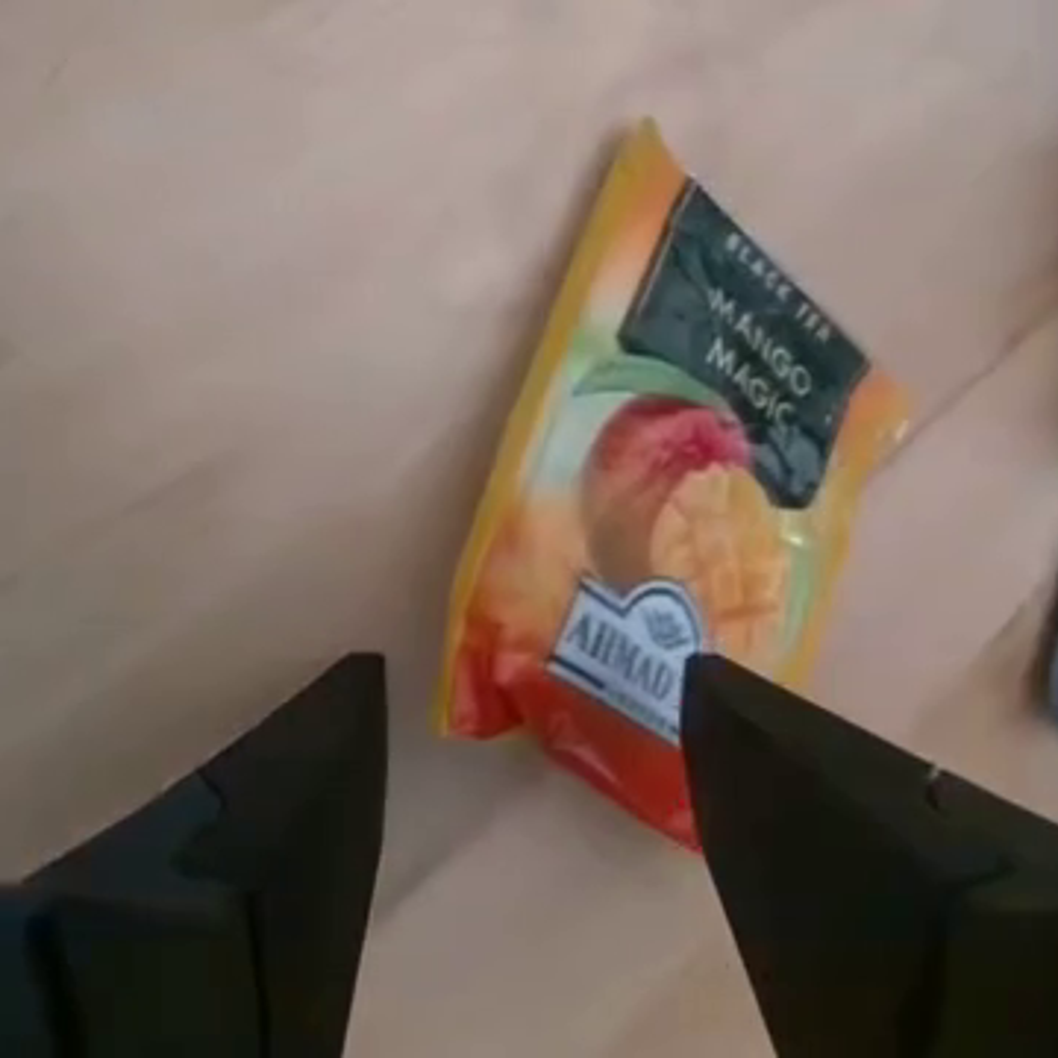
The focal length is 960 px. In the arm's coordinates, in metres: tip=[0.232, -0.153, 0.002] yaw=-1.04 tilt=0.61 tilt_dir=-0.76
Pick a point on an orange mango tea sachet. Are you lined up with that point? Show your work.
Orange mango tea sachet: pixel (665, 530)
Where the gripper would land if it went straight down: (539, 703)
Offset right in the image: about 0.020 m
Offset up in the image: about 0.018 m
Image right, in the arm's axes = (cos(yaw), sin(yaw)) = (cos(-1.04), sin(-1.04)) = (0.506, -0.862)
Image up, in the arm's axes = (-sin(yaw), cos(yaw)) = (0.862, 0.506)
Move = offset right * image right + offset up * image up = 0.020 * (0.506, -0.862) + 0.018 * (0.862, 0.506) = (0.026, -0.008) m
Target = tip + move = (0.232, -0.153) + (0.026, -0.008) = (0.258, -0.161) m
Length of the move = sqrt(0.026^2 + (-0.008)^2) = 0.027 m
Lined up (within 0.02 m)? 0.027 >= 0.02, so no
